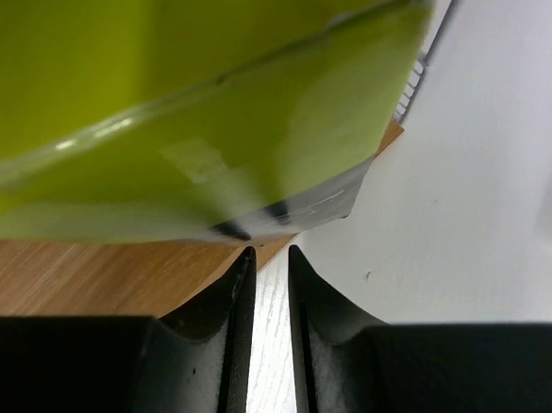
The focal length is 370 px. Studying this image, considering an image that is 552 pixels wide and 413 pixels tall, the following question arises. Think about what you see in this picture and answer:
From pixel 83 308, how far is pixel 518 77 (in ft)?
0.960

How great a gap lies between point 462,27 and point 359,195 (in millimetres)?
117

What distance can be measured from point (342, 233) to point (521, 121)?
11.9 centimetres

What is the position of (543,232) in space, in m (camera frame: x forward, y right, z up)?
(0.201, 0.146, -0.014)

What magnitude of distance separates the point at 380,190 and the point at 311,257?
0.056 m

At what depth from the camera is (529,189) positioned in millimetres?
204

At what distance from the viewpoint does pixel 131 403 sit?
0.030 meters

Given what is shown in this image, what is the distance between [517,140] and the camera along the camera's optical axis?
0.208m

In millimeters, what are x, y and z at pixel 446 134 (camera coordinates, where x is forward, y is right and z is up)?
(214, 99, 42)

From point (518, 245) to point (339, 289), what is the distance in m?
0.101

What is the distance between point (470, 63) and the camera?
8.47 inches

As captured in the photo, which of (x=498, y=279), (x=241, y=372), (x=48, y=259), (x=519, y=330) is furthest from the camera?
(x=48, y=259)

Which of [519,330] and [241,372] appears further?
[241,372]

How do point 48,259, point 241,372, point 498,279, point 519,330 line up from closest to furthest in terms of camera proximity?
point 519,330 < point 241,372 < point 498,279 < point 48,259

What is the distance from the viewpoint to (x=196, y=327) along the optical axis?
0.070m

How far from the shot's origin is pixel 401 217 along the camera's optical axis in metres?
0.213

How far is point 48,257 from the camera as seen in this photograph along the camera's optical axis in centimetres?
23.3

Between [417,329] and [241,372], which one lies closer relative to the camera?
[417,329]

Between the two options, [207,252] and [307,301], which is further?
[207,252]

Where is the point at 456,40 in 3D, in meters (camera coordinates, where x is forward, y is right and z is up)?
(0.218, 0.107, 0.099)

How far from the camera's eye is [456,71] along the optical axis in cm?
21.6

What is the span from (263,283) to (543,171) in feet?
0.557

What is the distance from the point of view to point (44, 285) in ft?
0.759
